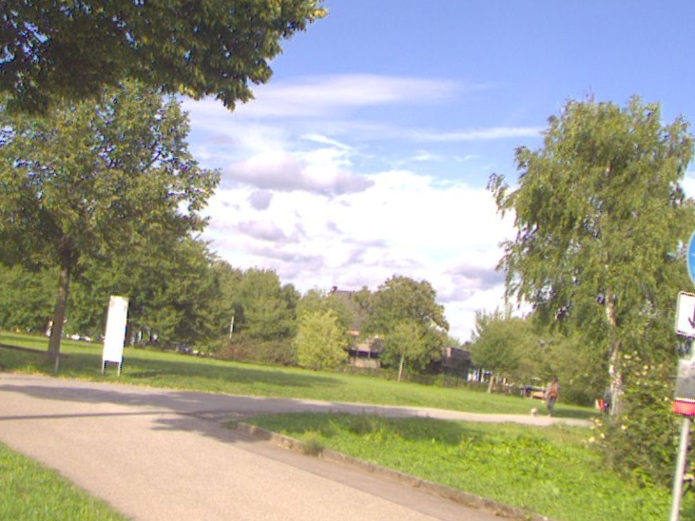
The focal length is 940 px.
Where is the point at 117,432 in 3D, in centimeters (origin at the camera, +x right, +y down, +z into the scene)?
(-306, 219, 1209)

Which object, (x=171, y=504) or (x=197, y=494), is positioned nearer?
(x=171, y=504)

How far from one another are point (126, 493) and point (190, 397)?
12.5 metres

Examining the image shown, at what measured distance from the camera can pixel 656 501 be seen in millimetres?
12571

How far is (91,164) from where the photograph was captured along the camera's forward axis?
2140cm

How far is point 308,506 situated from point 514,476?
474cm

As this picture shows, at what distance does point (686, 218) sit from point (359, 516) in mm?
28518

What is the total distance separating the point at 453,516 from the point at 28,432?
17.3 ft

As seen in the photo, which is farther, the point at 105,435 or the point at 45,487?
the point at 105,435

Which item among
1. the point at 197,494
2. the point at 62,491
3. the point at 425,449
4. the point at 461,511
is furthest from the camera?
the point at 425,449

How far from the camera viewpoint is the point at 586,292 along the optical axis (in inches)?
1319

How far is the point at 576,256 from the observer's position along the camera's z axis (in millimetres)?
33667

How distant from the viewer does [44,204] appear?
2010 centimetres

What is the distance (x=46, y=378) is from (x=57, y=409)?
6515 mm

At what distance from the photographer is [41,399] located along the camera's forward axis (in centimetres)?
1524

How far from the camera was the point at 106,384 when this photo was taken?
69.7 feet

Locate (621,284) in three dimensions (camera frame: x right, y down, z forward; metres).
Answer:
(8.90, 0.87, 32.91)

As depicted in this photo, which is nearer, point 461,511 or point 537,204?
point 461,511

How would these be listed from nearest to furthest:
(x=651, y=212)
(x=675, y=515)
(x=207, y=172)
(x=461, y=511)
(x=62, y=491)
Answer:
(x=62, y=491)
(x=461, y=511)
(x=675, y=515)
(x=207, y=172)
(x=651, y=212)

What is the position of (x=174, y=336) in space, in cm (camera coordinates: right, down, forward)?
(-1019, 425, 5419)

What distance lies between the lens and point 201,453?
11.1 m

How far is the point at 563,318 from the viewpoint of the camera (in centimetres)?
3617

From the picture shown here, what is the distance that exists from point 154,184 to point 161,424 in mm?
8893
